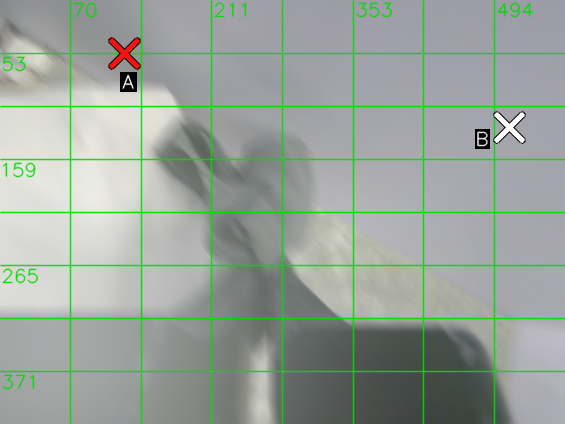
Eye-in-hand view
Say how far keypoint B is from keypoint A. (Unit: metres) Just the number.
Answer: 0.338
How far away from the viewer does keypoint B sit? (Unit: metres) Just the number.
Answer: 0.266
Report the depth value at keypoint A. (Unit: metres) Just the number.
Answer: 0.319
